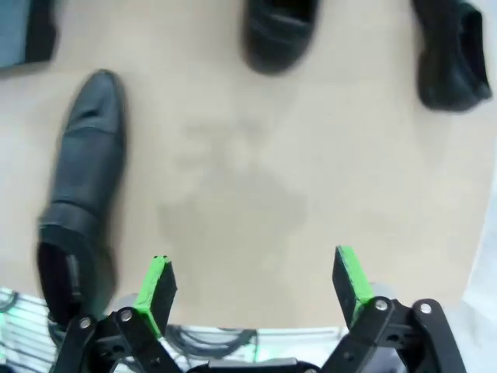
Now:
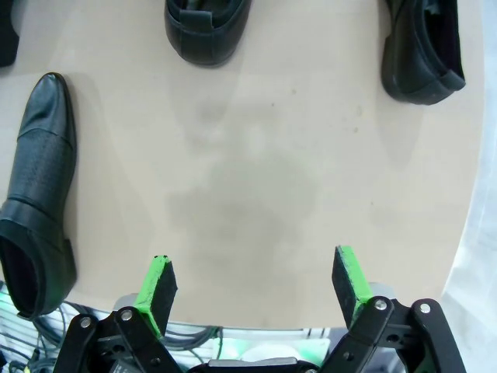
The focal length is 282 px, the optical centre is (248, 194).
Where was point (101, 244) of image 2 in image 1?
[150, 251]
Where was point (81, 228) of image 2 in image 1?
[127, 234]
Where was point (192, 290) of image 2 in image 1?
[244, 294]
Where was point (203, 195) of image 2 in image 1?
[262, 198]
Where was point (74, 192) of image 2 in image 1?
[121, 196]
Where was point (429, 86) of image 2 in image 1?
[464, 98]
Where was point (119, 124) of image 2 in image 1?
[176, 127]
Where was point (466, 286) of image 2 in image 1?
[473, 289]
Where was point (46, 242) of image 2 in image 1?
[99, 249]
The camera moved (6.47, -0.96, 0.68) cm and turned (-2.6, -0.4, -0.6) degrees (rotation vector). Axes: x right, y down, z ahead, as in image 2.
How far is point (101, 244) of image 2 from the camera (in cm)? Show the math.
Match in image 1: (150, 251)
Lens distortion: too large to triangulate
Estimated depth: about 30.2 cm
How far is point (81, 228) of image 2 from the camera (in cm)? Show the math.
Match in image 1: (127, 234)
Lens distortion: too large to triangulate
Estimated depth: about 29.6 cm
